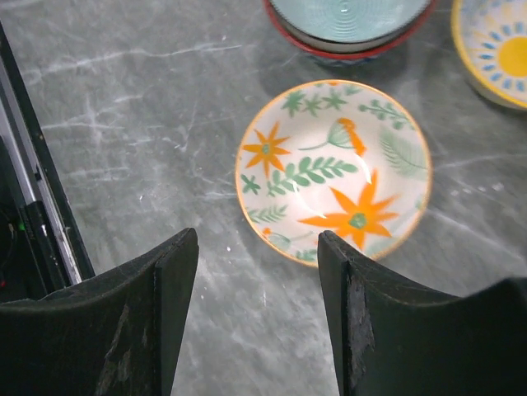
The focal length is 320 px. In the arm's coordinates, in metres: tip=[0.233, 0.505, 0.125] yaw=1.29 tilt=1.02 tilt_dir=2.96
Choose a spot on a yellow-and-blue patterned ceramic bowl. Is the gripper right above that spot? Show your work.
Yellow-and-blue patterned ceramic bowl: pixel (489, 28)
Spot straight below the gripper: (281, 234)
Offset right in the picture ≈ 0.153 m
Offset up in the picture ≈ 0.151 m
Picture right, in the arm's axes = (cos(yaw), sin(yaw)) = (cos(1.29), sin(1.29)) = (0.277, 0.961)
Picture up, in the arm's axes = (-sin(yaw), cos(yaw)) = (-0.961, 0.277)
Move = offset right × picture right + offset up × picture up = 0.153 × (0.277, 0.961) + 0.151 × (-0.961, 0.277) = (-0.103, 0.189) m
Goal = tip + move = (0.233, 0.505) + (-0.103, 0.189) = (0.130, 0.694) m
Length of the move = √((-0.103)² + 0.189²) = 0.215 m
Lined up (within 0.02 m)? 0.215 ≥ 0.02, so no
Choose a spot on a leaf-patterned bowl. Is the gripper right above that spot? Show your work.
Leaf-patterned bowl: pixel (333, 157)
Spot straight below the gripper: (281, 234)
Offset right in the picture ≈ 0.036 m
Offset up in the picture ≈ 0.058 m
Picture right, in the arm's axes = (cos(yaw), sin(yaw)) = (cos(1.29), sin(1.29)) = (0.277, 0.961)
Picture up, in the arm's axes = (-sin(yaw), cos(yaw)) = (-0.961, 0.277)
Move = offset right × picture right + offset up × picture up = 0.036 × (0.277, 0.961) + 0.058 × (-0.961, 0.277) = (-0.046, 0.051) m
Goal = tip + move = (0.233, 0.505) + (-0.046, 0.051) = (0.187, 0.556) m
Length of the move = √((-0.046)² + 0.051²) = 0.069 m
Lined up (within 0.02 m)? 0.069 ≥ 0.02, so no
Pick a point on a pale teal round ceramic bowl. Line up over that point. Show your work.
Pale teal round ceramic bowl: pixel (341, 21)
Spot straight below the gripper: (281, 234)
Offset right in the picture ≈ 0.044 m
Offset up in the picture ≈ 0.154 m
Picture right, in the arm's axes = (cos(yaw), sin(yaw)) = (cos(1.29), sin(1.29)) = (0.277, 0.961)
Picture up, in the arm's axes = (-sin(yaw), cos(yaw)) = (-0.961, 0.277)
Move = offset right × picture right + offset up × picture up = 0.044 × (0.277, 0.961) + 0.154 × (-0.961, 0.277) = (-0.136, 0.085) m
Goal = tip + move = (0.233, 0.505) + (-0.136, 0.085) = (0.097, 0.590) m
Length of the move = √((-0.136)² + 0.085²) = 0.160 m
Lined up before moving (within 0.02 m)? 0.160 ≥ 0.02, so no
